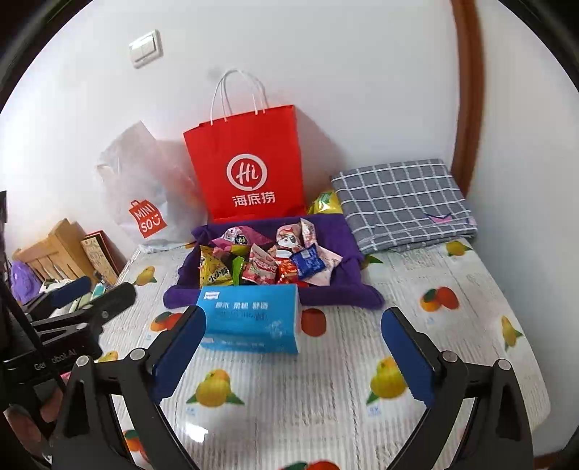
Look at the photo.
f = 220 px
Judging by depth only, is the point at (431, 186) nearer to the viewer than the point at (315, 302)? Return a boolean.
False
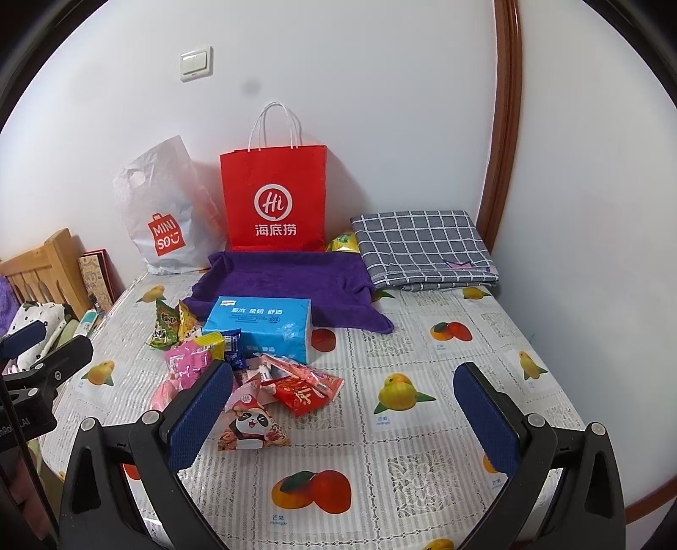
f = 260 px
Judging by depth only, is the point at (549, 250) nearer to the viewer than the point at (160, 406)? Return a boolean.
False
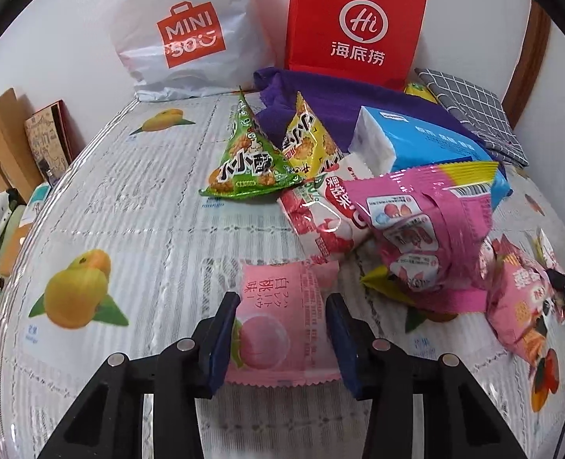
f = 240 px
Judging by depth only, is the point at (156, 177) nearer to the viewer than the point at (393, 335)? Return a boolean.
False
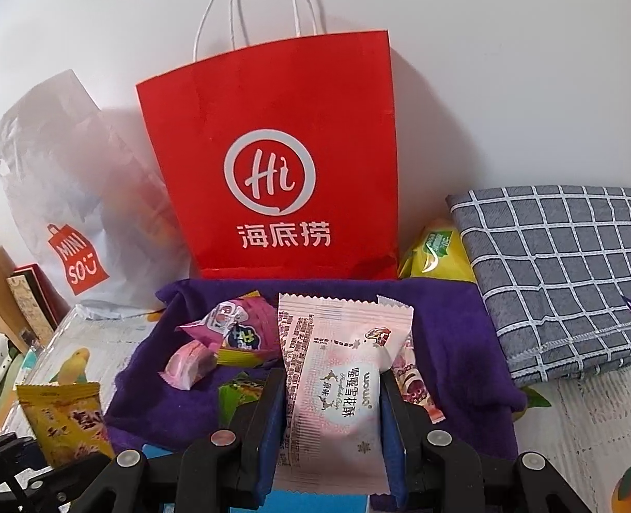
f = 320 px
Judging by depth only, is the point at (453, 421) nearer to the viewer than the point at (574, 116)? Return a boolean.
True
